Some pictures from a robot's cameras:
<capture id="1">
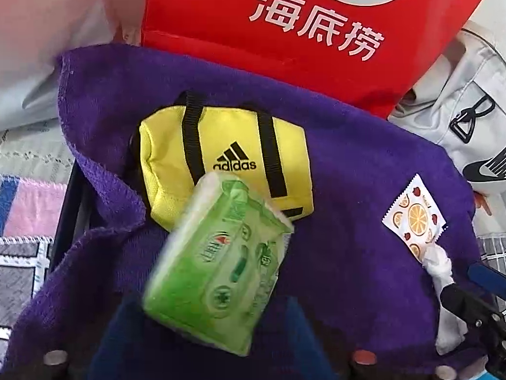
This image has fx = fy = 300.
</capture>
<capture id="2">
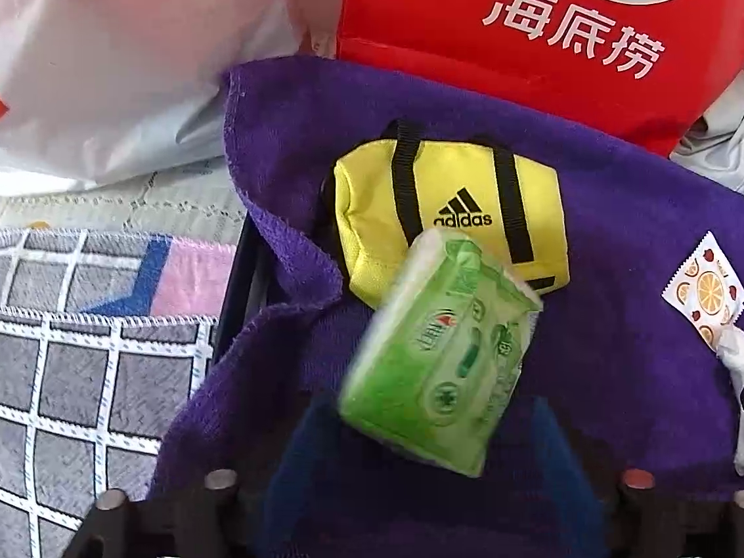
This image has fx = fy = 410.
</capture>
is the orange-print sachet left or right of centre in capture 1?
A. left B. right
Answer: B. right
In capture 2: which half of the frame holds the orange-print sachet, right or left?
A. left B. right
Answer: B. right
